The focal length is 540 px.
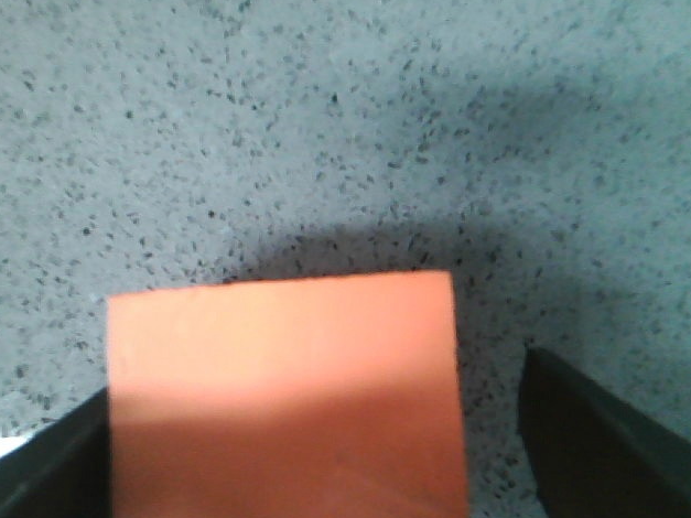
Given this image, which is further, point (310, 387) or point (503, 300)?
point (503, 300)

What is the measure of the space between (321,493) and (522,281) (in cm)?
9.2

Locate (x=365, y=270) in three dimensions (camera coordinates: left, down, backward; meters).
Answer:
(-0.006, 0.003, -0.156)

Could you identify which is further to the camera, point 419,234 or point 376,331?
point 419,234

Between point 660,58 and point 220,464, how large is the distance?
167 millimetres

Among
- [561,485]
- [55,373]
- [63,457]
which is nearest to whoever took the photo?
[63,457]

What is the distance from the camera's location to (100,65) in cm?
16.0

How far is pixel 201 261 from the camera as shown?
155 mm

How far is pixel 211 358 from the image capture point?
93mm

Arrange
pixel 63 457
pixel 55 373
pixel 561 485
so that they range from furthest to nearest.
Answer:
pixel 55 373 > pixel 561 485 > pixel 63 457

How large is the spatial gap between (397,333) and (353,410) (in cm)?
1.5

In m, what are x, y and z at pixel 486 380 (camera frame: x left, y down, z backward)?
(-0.040, 0.034, -0.154)

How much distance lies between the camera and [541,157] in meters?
0.161

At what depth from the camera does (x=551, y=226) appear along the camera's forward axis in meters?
0.159

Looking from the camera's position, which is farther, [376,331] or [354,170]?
[354,170]

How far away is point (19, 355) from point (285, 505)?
10.2 cm

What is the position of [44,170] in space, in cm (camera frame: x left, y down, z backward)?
(8.7, -2.6, -15.7)

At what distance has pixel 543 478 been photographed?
0.106 metres

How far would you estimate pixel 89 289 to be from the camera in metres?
0.153

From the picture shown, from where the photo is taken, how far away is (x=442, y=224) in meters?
0.158

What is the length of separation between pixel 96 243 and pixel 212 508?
0.305ft

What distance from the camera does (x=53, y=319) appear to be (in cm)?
15.2

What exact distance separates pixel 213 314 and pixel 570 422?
0.064 metres
